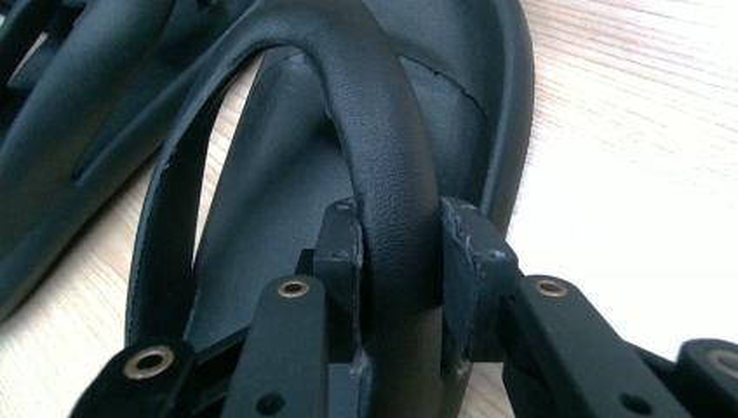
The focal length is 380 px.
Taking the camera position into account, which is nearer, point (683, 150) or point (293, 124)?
point (683, 150)

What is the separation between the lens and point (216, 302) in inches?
6.54

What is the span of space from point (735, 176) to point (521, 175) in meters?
0.06

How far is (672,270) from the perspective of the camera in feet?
0.38

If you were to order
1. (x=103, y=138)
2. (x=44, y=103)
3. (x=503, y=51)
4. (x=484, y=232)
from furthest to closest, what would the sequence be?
(x=103, y=138) > (x=44, y=103) > (x=503, y=51) > (x=484, y=232)

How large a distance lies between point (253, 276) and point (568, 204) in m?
0.13

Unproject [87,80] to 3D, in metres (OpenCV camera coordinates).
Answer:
(-0.106, -0.048, 0.143)

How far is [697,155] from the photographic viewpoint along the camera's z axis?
12.2cm

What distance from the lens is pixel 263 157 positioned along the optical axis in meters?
0.17

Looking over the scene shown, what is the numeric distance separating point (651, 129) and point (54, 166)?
0.759 feet

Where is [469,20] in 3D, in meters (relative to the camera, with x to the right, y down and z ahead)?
(0.038, -0.071, 0.141)

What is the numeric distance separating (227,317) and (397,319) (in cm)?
10.6

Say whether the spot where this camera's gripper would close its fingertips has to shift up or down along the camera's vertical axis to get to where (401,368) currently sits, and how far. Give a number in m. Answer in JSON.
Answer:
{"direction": "down", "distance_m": 0.029}

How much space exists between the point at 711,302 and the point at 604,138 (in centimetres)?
5.9

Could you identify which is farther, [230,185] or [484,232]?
[230,185]

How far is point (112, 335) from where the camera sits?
0.576 feet

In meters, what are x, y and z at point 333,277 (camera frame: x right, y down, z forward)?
(-0.007, 0.013, 0.073)

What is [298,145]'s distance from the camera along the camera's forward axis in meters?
0.17

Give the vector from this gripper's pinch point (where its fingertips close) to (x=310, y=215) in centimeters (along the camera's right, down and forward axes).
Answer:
(-3.2, -0.4, 4.3)

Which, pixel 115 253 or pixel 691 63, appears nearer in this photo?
pixel 691 63

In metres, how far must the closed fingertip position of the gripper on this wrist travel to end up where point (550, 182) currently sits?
0.06

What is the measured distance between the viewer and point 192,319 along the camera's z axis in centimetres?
17.0

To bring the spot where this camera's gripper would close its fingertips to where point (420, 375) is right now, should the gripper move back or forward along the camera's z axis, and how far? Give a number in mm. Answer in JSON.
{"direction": "back", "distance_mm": 26}

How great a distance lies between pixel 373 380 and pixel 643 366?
52 mm

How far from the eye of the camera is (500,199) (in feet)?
0.35

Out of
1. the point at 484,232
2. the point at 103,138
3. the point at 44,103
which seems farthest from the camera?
the point at 103,138

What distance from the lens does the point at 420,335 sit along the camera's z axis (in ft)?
0.28
